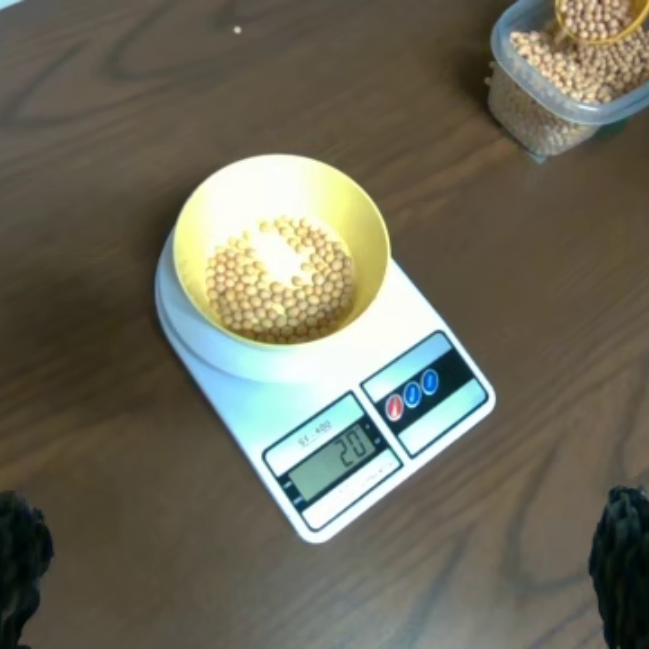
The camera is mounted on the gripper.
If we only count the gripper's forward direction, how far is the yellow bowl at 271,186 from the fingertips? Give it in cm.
29 centimeters

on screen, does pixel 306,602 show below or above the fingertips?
below

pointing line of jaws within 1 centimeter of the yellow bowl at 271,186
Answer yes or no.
no

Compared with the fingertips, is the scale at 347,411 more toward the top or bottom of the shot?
top

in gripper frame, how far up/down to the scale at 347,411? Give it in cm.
down 13 centimeters

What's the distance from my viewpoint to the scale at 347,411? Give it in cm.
36 centimeters

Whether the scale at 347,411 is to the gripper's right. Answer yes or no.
yes

